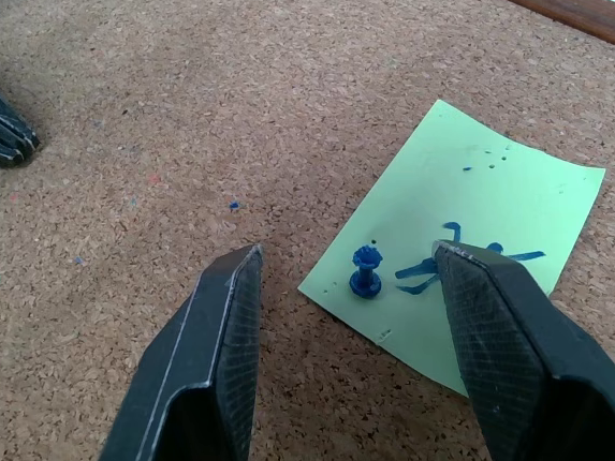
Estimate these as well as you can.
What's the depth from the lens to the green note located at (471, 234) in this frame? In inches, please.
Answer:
4.3 inches
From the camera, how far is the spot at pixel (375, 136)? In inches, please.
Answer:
5.1 inches
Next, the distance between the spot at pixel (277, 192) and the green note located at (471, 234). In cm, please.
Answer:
5.4 centimeters
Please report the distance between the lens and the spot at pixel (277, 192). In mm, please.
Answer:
121 millimeters
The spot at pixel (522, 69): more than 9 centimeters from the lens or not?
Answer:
yes
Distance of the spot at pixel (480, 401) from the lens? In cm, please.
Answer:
8.2 centimeters
